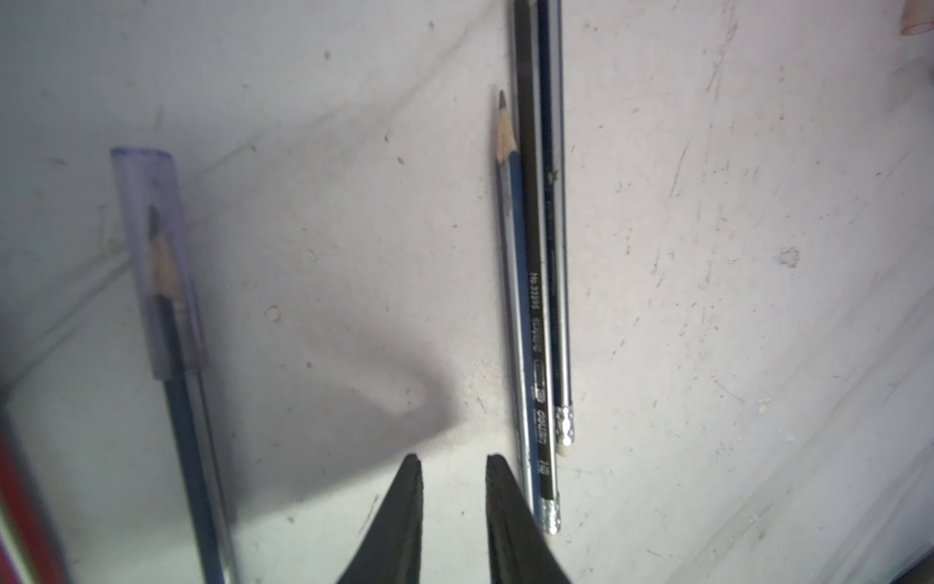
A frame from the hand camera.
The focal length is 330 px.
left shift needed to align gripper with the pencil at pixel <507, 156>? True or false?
False.
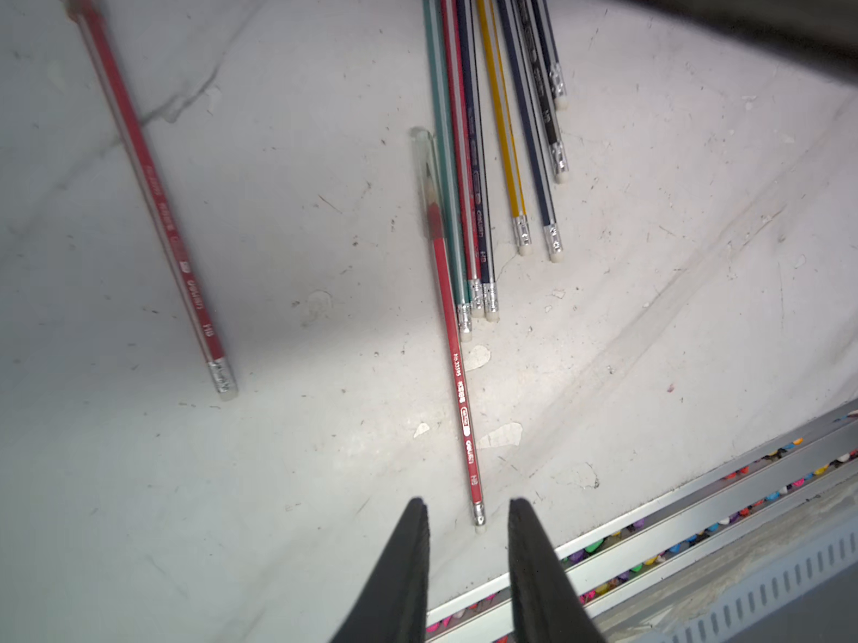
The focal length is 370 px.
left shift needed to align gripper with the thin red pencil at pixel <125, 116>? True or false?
True.
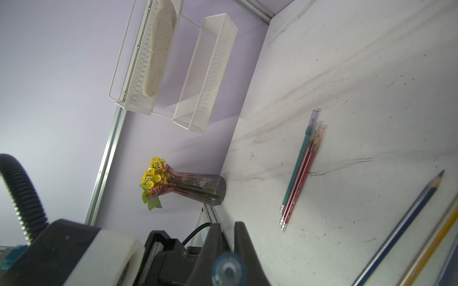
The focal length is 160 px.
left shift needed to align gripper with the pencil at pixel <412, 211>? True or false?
False.
